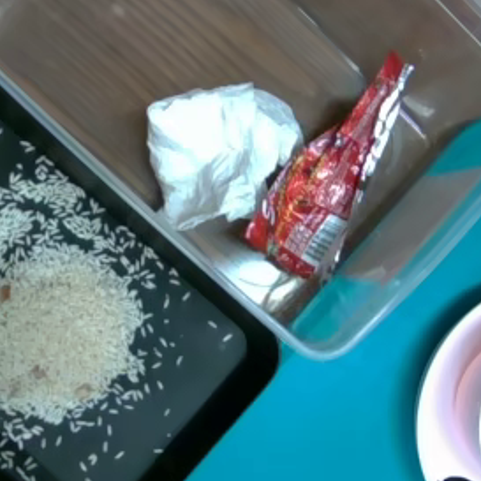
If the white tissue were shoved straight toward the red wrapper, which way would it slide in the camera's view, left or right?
right
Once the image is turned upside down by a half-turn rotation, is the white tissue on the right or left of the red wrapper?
right
